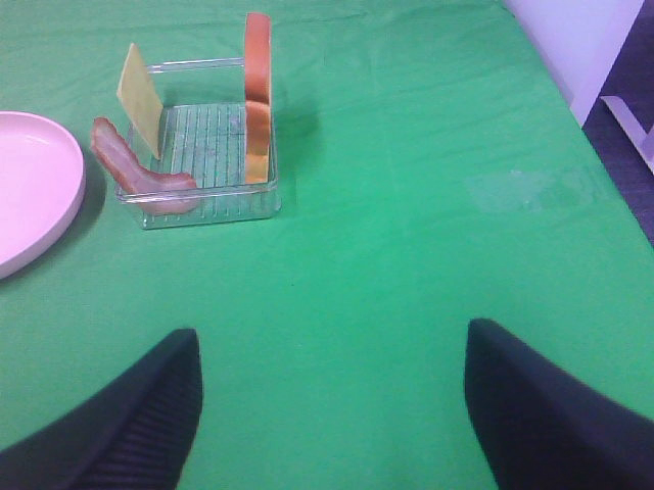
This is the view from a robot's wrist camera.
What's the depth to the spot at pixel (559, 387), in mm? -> about 87 millimeters
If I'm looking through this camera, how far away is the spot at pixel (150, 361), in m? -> about 0.098 meters
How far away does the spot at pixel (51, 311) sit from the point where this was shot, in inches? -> about 15.8 inches
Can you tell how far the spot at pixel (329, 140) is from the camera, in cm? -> about 52.2 centimeters
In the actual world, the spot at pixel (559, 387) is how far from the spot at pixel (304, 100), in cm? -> about 50.7 centimeters
